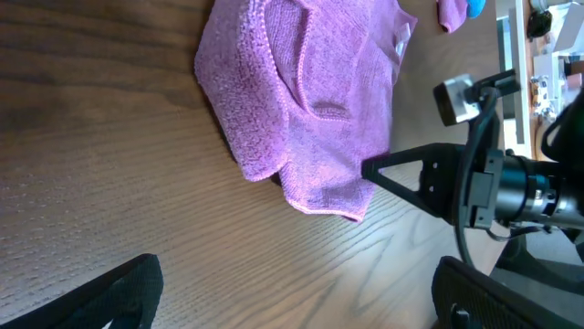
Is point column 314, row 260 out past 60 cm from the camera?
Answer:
No.
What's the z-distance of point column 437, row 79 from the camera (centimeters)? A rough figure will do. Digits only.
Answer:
47
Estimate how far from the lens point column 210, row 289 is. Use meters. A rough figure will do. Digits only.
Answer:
0.20
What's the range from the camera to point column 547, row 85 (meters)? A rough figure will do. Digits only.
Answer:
1.03
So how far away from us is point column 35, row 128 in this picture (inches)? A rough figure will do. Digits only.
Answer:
5
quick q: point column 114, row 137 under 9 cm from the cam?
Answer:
No.
